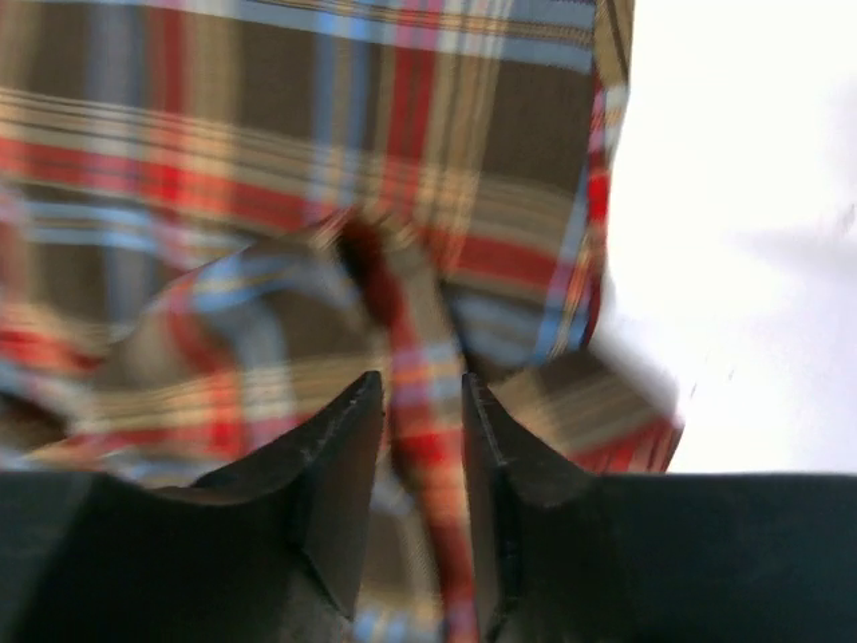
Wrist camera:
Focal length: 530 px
I need to know whether the shirt seen at x=269, y=161 is less than 20 cm from the hand's fingertips.
yes

